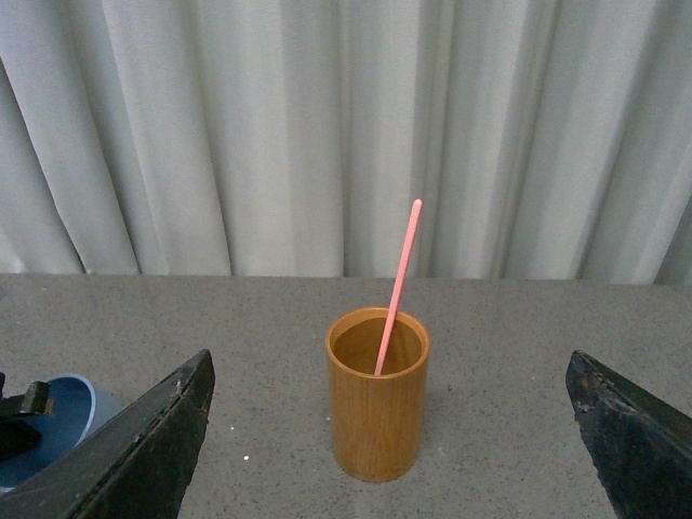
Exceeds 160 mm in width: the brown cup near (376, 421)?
No
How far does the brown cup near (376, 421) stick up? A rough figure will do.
~129 mm
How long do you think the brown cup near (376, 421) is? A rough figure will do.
~149 mm
